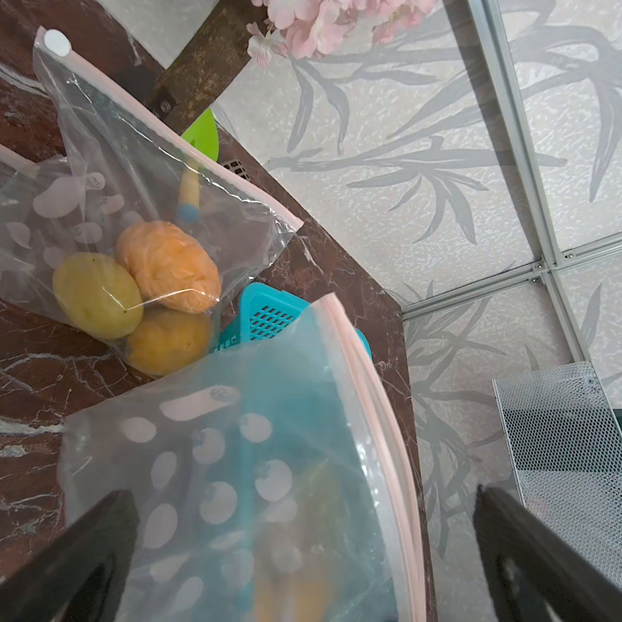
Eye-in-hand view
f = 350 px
Please report the left/right offset of the yellow potato @ [95, 288] from the gripper. Tell me briefly.
15.8 cm left, more or less.
What translation of the gripper, in its own frame, lands the fingertips on the bag @ [198, 210]? Tell me briefly.
It needs 10.3 cm left, 1.5 cm up and 28.1 cm forward.
Does the teal basket @ [271, 307] appear on the left or right relative to the tool tip? Tell me briefly.
Left!
How far forward must the end effector still travel before its fingertips draw even with the teal basket @ [271, 307]? Tell me briefly.
That'd be 29.1 cm.
Is the yellow potato @ [95, 288] still farther away than 33 cm along the line the tool tip is pointing?
No.
